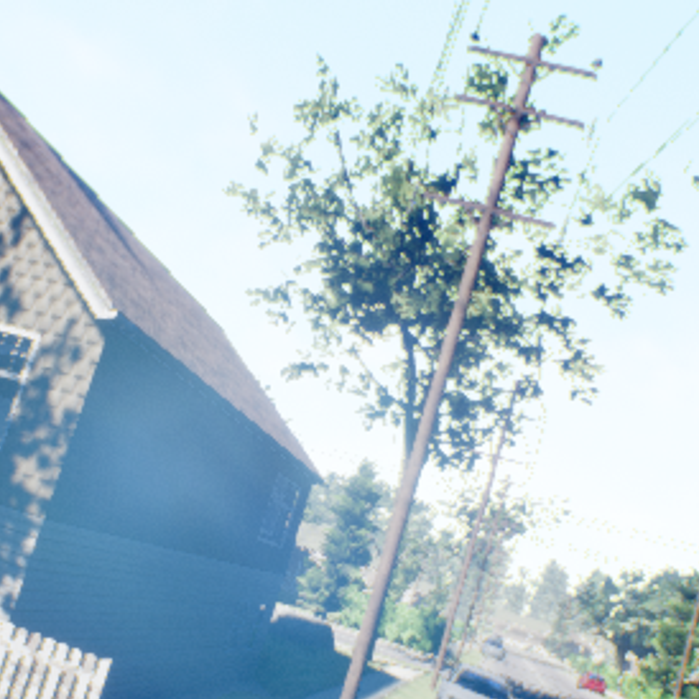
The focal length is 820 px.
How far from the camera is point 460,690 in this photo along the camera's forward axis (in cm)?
2112

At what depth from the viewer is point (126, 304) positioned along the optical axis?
13809 millimetres

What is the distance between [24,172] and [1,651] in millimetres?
8141

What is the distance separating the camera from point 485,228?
1305 centimetres

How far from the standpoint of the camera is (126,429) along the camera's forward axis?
1423 cm

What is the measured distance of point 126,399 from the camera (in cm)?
1404

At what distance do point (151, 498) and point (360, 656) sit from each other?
627 centimetres

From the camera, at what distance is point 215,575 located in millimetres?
20083

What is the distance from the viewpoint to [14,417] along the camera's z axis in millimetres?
12886

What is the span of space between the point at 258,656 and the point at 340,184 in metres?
18.4

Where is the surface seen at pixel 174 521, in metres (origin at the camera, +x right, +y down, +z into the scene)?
(-3.83, 3.77, 17.03)

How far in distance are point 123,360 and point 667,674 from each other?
211ft

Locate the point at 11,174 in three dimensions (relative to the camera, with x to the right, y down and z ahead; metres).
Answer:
(-5.82, -2.91, 13.90)

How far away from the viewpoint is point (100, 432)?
1341 cm

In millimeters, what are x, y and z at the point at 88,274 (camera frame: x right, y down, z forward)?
(-4214, -1139, 12899)

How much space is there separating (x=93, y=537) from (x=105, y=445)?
1.70 m

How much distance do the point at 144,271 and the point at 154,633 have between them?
333 inches

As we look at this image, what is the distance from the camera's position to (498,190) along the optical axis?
43.4ft

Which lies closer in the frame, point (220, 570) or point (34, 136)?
point (34, 136)
